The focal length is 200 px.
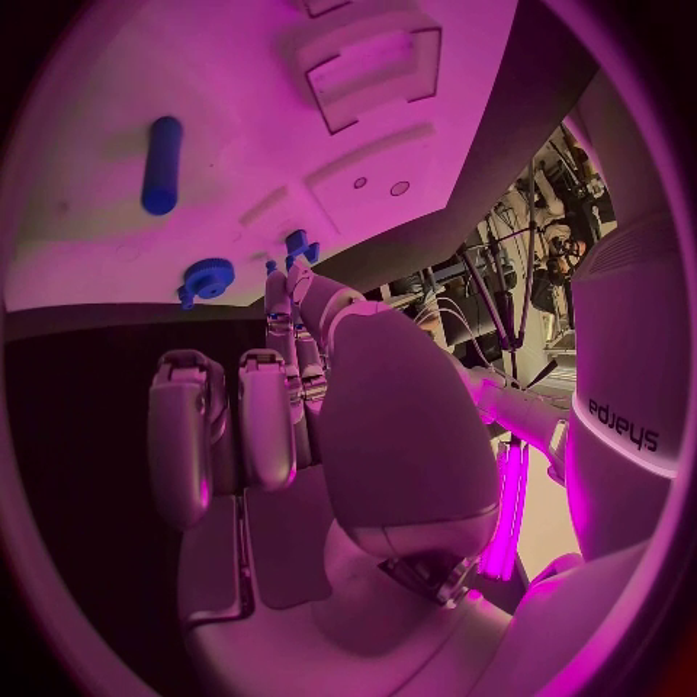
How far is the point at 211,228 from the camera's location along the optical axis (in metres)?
0.139

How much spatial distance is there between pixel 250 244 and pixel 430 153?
0.646 feet

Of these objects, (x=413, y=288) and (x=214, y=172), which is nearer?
(x=214, y=172)

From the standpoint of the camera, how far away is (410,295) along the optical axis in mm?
1512

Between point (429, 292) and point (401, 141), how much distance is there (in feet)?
4.120

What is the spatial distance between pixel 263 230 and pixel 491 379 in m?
0.531

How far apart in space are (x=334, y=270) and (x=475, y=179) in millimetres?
274

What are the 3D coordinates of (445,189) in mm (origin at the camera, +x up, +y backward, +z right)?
(166, -204, 133)

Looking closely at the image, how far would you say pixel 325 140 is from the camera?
10.8 centimetres

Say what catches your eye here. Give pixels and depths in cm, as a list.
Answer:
- gear (206, 278): 18.5 cm

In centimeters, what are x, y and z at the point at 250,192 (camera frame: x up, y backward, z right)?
(9.8, -12.6, -7.3)

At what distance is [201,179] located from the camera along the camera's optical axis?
0.303 feet

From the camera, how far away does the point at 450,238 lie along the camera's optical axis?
1.348ft

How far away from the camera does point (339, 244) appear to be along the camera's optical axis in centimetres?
26.7

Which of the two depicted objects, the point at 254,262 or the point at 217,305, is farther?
the point at 217,305

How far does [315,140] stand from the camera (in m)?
0.105

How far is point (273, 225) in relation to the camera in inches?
6.87

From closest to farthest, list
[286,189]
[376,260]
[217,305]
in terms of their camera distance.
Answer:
[286,189]
[217,305]
[376,260]
